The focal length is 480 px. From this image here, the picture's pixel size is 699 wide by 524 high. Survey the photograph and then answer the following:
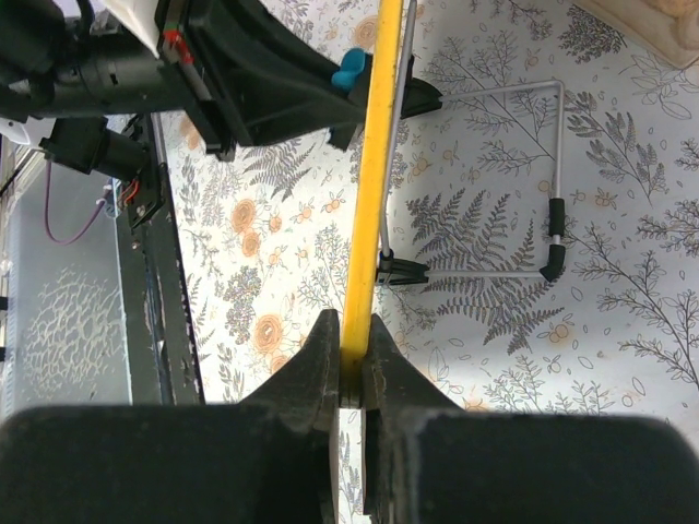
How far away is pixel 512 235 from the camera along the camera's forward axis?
34.7 cm

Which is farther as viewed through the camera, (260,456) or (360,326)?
(360,326)

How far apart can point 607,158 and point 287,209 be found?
0.984ft

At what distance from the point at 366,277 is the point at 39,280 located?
3.034ft

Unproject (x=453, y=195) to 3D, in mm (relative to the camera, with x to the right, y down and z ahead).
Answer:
(85, -54, 384)

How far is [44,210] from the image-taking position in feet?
2.97

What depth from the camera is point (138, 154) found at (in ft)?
2.22

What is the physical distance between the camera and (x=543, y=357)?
316 millimetres

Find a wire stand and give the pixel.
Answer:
[555, 219]

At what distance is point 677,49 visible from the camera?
11.43 inches

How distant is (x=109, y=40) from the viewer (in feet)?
0.85

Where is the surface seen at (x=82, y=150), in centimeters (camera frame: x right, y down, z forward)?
(-34.2, -14.3, 60.9)

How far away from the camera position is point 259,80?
27.2 cm

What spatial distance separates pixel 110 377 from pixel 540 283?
0.56m

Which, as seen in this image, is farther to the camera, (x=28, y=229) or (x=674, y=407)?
(x=28, y=229)

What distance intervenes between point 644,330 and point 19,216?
1122 mm

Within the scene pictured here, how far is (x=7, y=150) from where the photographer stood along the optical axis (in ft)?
3.71

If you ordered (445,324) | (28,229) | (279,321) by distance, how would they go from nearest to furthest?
(445,324)
(279,321)
(28,229)
